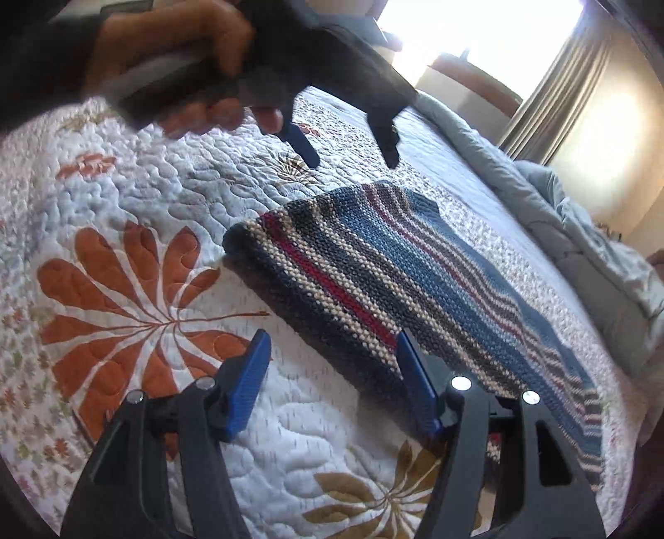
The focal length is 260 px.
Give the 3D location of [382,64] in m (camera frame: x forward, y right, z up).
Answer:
(0.129, 0.034, 0.143)

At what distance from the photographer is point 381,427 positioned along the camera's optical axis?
140 mm

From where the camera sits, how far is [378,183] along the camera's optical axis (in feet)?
0.883

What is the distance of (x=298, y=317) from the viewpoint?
0.517 ft

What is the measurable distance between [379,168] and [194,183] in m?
0.318

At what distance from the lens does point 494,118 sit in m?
1.276

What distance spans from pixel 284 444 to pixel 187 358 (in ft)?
0.242

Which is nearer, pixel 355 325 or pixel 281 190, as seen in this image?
pixel 355 325

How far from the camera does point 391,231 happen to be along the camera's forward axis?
23.4 centimetres

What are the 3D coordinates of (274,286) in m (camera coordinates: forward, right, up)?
(0.161, -0.038, -0.010)

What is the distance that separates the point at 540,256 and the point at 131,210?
0.840 m

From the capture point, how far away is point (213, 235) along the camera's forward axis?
18.4 centimetres

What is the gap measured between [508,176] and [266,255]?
35.16 inches

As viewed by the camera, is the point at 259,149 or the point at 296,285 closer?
the point at 296,285

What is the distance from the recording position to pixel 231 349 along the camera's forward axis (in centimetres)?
14.1

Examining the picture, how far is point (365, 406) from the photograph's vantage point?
0.478 feet

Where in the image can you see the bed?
(589, 232)

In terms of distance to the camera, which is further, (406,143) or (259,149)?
(406,143)
